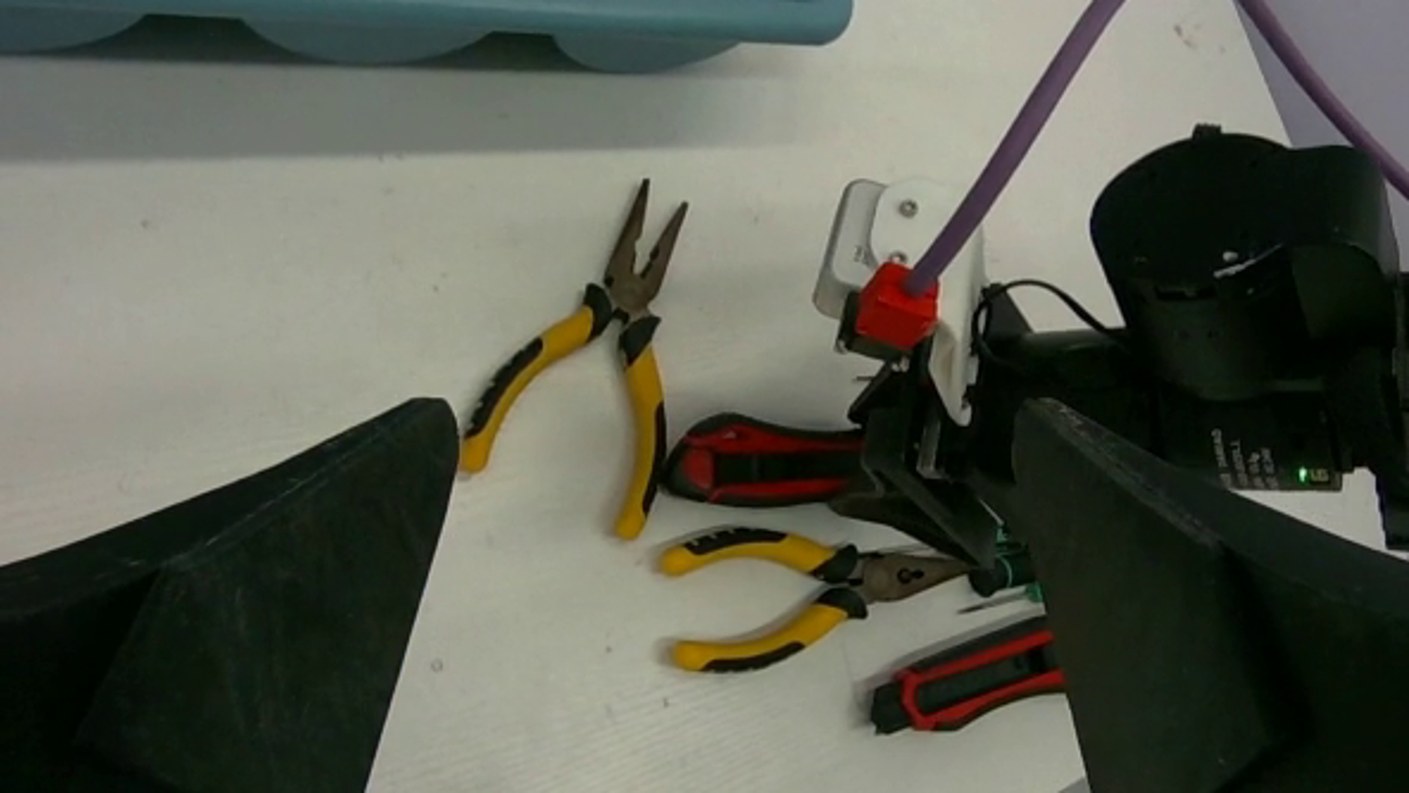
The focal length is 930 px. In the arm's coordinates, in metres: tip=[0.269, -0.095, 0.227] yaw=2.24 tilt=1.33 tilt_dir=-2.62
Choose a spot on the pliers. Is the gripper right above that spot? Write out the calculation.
Pliers: pixel (615, 301)
Going straight down, the gripper lands at: (432, 579)
Error right in the image ≈ 0.058 m
Error up in the image ≈ 0.119 m
Image right, in the arm's axes = (cos(yaw), sin(yaw)) = (cos(2.24), sin(2.24)) = (-0.620, 0.784)
Image up, in the arm's axes = (-sin(yaw), cos(yaw)) = (-0.784, -0.620)
Move = error right × image right + error up × image up = 0.058 × (-0.620, 0.784) + 0.119 × (-0.784, -0.620) = (-0.129, -0.028) m
Target = tip + move = (0.269, -0.095) + (-0.129, -0.028) = (0.140, -0.123) m
Length of the move = √((-0.129)² + (-0.028)²) = 0.132 m
Lined up (within 0.02 m)? 0.132 ≥ 0.02, so no
